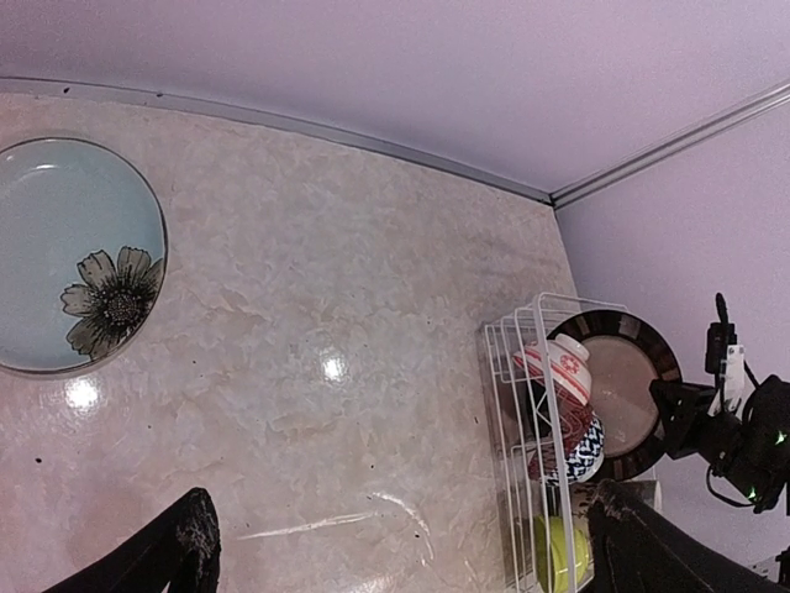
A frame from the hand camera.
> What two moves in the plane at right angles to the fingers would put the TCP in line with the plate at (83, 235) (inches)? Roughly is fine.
10in left, 0in up
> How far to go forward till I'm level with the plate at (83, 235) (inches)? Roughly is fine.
Around 9in
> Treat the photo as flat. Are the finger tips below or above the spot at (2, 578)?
Above
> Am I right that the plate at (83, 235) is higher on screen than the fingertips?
Yes
